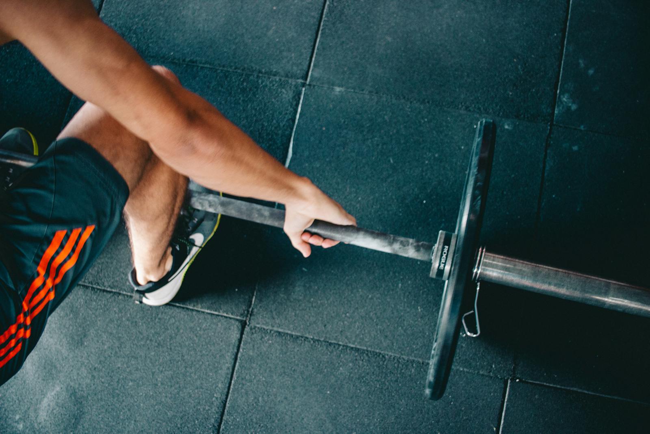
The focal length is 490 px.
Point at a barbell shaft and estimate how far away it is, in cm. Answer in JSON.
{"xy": [317, 227], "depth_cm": 78.6}
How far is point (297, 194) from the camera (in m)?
0.709
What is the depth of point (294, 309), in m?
1.038
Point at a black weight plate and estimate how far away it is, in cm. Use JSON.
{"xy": [461, 260], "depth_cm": 68.3}
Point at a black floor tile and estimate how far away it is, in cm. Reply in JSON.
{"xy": [402, 201], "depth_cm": 105.8}
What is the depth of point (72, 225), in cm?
68.8
